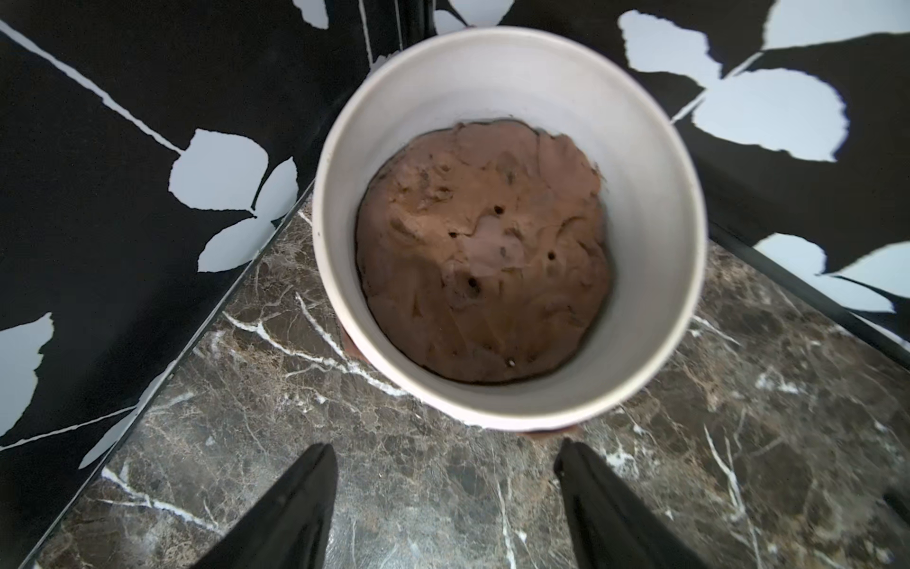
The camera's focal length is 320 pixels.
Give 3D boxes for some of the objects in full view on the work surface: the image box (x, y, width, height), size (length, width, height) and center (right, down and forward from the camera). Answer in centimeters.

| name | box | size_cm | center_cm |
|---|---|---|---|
| white round pot | [312, 27, 395, 404] | [19.8, 19.6, 17.5] | [2.5, -2.4, 24.8] |

